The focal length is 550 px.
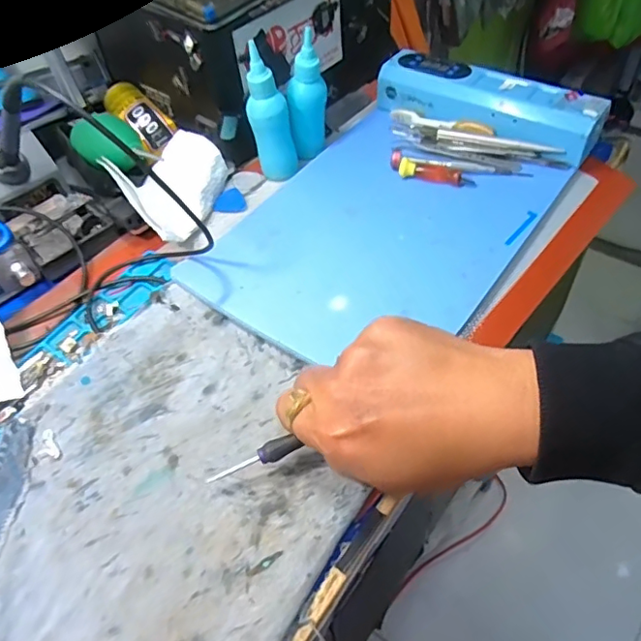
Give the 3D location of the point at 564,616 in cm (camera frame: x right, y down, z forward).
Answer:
(45.7, 55.3, 102.1)

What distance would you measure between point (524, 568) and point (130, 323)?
37.36 inches

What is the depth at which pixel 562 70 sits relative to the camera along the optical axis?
1620mm

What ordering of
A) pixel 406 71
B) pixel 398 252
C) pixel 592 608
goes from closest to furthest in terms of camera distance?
pixel 398 252
pixel 406 71
pixel 592 608

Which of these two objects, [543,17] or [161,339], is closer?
[161,339]

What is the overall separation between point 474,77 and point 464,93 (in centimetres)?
2.2

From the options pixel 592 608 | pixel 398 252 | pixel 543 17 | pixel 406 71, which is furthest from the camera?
pixel 543 17

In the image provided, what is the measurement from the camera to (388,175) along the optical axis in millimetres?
490

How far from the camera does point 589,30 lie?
1.373 m

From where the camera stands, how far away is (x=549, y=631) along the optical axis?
1013 mm

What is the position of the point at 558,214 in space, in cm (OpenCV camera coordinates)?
(20.1, -9.0, 46.2)

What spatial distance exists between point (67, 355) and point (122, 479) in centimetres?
11.0

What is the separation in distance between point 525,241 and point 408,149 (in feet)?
0.474

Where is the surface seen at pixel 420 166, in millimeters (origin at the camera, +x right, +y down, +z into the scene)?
(89, -137, 485)

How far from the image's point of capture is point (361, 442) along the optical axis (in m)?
0.272

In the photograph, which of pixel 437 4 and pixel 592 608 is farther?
pixel 592 608

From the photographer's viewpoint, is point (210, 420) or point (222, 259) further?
point (222, 259)

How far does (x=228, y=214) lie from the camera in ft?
1.593

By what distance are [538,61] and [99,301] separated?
1615 mm

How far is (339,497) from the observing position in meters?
0.312

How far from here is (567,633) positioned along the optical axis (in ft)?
3.326

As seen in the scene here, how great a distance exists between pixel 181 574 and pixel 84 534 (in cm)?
6.4

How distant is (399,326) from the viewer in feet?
0.956
